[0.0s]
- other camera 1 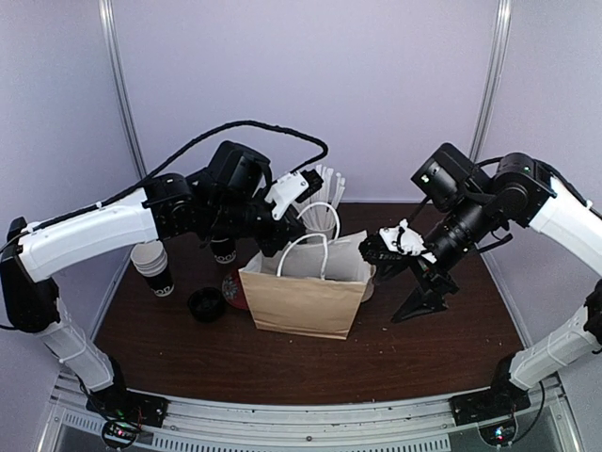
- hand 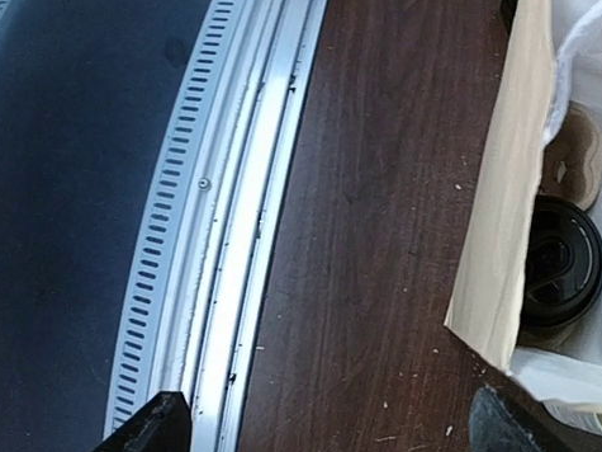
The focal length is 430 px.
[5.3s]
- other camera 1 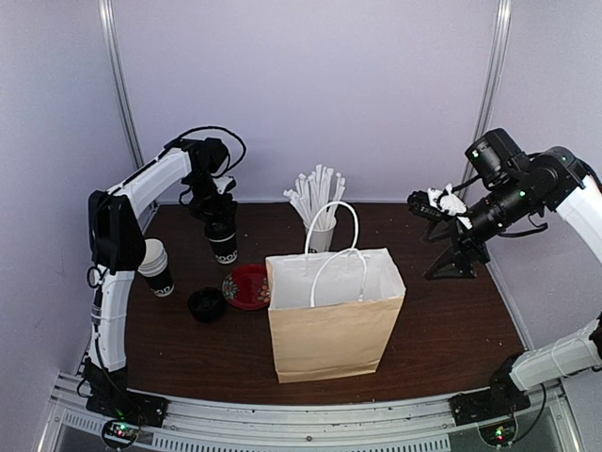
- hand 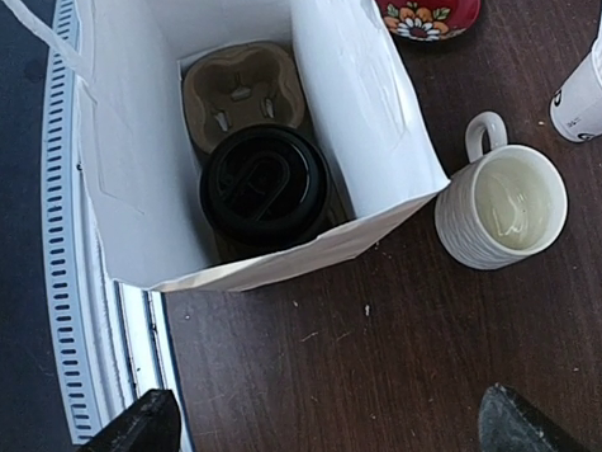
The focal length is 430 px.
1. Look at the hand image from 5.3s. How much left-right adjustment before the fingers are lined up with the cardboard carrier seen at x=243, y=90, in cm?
8.2 centimeters to the left.
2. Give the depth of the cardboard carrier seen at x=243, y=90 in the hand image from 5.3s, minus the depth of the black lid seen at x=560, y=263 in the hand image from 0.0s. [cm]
17.2 centimeters.
